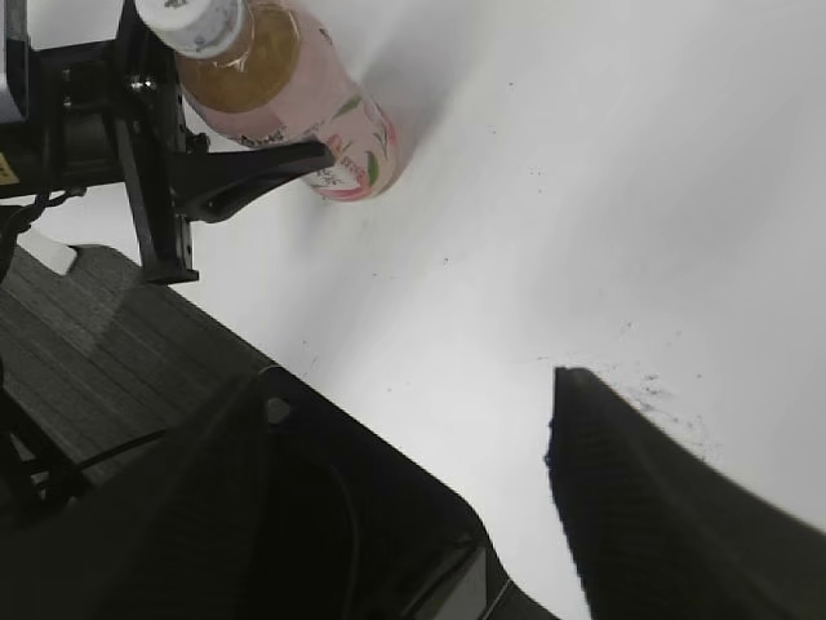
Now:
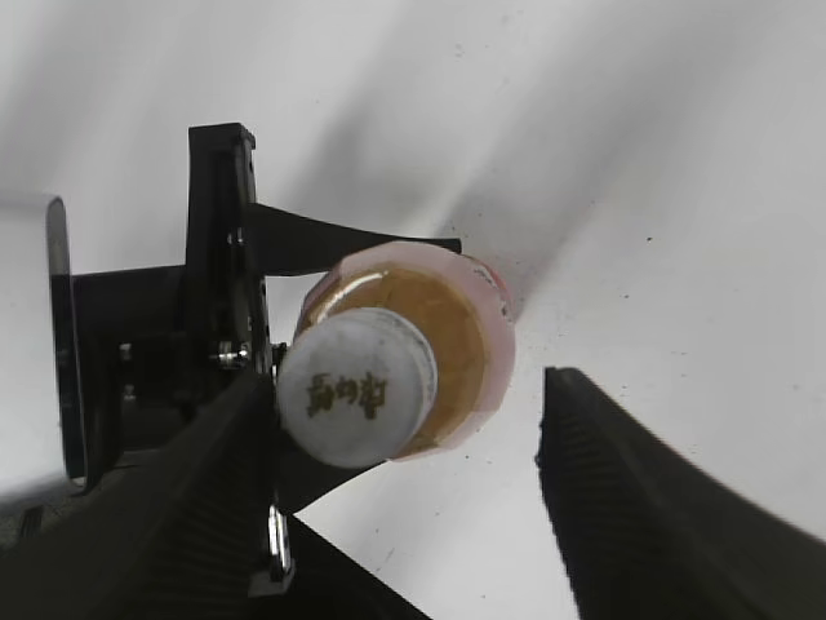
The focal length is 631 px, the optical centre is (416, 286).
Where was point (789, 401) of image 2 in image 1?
[641, 196]
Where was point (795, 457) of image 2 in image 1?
[649, 242]
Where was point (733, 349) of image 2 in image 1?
[596, 160]
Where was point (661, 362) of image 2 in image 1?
[541, 177]
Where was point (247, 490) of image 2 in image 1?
on the gripper
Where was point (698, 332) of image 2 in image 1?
[568, 150]
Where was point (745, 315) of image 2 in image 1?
[603, 132]
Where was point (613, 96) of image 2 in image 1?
out of view
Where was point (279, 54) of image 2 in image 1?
out of view
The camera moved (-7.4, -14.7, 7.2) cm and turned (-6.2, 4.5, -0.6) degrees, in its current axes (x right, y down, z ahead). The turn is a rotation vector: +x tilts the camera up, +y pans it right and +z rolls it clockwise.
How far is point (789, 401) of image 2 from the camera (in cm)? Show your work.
Match in image 1: (641, 196)
Lens distortion: small
Without the rotation = (641, 196) rotated by (6.2, -4.5, 0.6) degrees = (592, 130)
Shift in y = 130 − 401 = -271 px
Pixels from centre = 130 − 286 = -156 px
Depth = (focal length × move down − pixels from centre × move ahead) / shift = (631 × (-14.7) − (-156) × 7.2) / (-271) = (-9275.7 − (-1123.2)) / (-271) = -8152.5 / (-271) = 30.1 cm
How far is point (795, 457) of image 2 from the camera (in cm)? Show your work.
Match in image 1: (649, 242)
Lens distortion: small
Without the rotation = (649, 242) rotated by (6.2, -4.5, 0.6) degrees = (598, 177)
Shift in y = 177 − 457 = -280 px
Pixels from centre = 177 − 286 = -109 px
Depth = (focal length × move down − pixels from centre × move ahead) / shift = (631 × (-14.7) − (-109) × 7.2) / (-280) = (-9275.7 − (-784.8)) / (-280) = -8490.9 / (-280) = 30.3 cm
